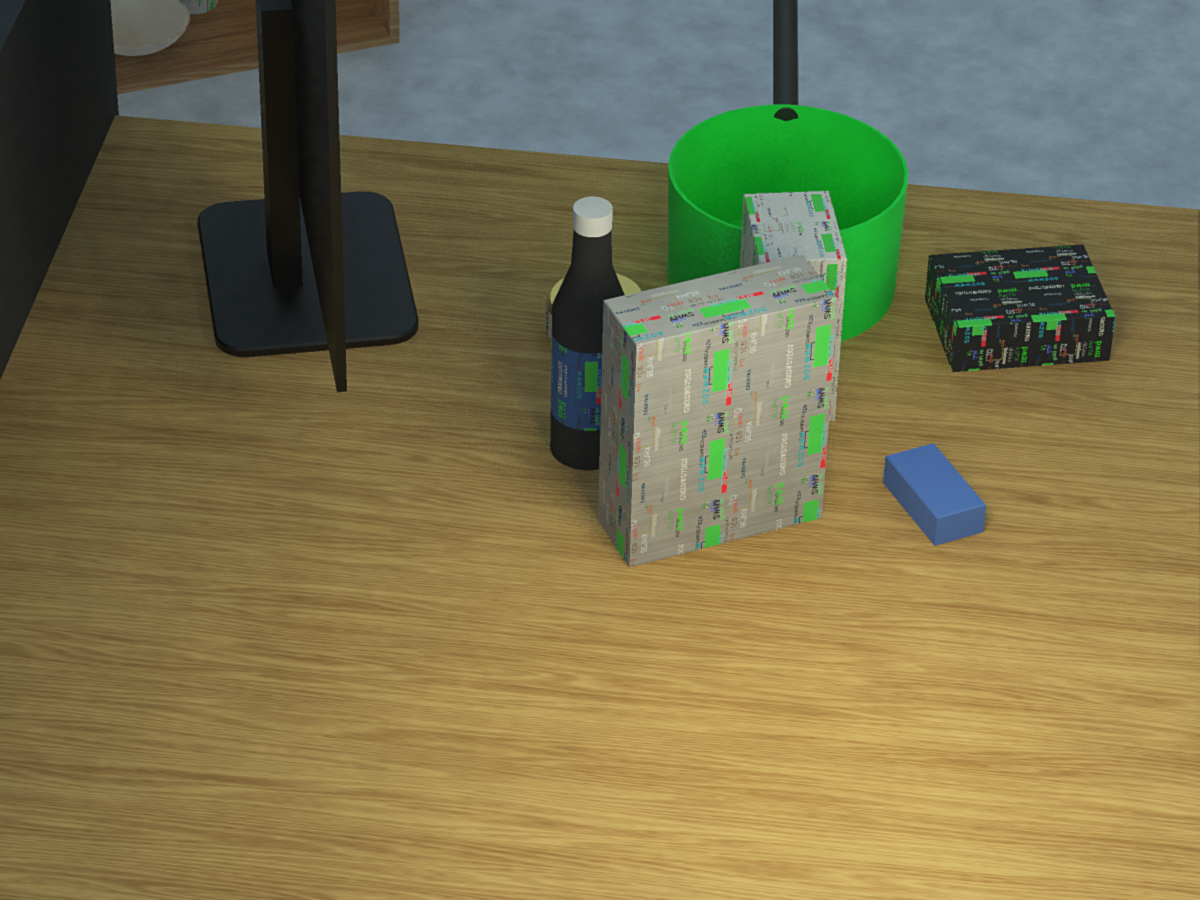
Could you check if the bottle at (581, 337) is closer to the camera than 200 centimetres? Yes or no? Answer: No
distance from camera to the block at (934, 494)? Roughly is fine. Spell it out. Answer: Two hundred eighty-one centimetres
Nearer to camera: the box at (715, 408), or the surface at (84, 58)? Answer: The box at (715, 408)
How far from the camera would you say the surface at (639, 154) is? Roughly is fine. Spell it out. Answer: Four hundred sixty-eight centimetres
